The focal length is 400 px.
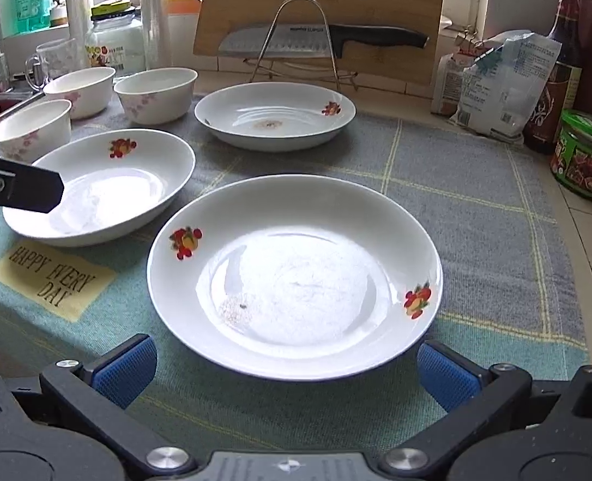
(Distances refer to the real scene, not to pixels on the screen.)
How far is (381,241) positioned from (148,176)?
223 millimetres

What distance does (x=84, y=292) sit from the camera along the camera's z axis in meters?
0.252

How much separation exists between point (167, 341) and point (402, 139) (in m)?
0.349

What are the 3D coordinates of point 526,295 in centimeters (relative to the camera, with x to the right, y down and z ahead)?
(16.8, 3.9, 25.9)

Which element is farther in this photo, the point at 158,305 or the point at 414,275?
the point at 414,275

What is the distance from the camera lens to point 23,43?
748 millimetres

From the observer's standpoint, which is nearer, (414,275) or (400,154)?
(414,275)

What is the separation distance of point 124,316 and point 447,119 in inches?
18.68

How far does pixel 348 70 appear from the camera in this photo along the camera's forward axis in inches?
19.98

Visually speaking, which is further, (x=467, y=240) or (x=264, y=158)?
(x=264, y=158)

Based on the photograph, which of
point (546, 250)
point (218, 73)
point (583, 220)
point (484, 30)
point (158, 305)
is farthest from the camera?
point (218, 73)

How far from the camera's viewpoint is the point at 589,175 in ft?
1.183

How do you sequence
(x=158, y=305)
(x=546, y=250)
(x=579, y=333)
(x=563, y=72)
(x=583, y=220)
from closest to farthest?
1. (x=158, y=305)
2. (x=579, y=333)
3. (x=546, y=250)
4. (x=583, y=220)
5. (x=563, y=72)

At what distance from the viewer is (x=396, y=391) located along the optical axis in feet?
0.666

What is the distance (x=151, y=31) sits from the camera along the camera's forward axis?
59.2 cm

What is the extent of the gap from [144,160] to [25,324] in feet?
0.663

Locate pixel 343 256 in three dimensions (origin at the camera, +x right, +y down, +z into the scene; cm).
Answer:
(3.3, 1.1, 28.1)

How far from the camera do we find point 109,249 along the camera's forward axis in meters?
0.289

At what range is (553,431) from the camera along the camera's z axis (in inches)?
2.14

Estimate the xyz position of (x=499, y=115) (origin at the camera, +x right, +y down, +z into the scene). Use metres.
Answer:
(0.255, -0.157, 0.447)

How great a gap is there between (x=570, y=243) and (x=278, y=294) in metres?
0.272

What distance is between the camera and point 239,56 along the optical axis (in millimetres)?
543
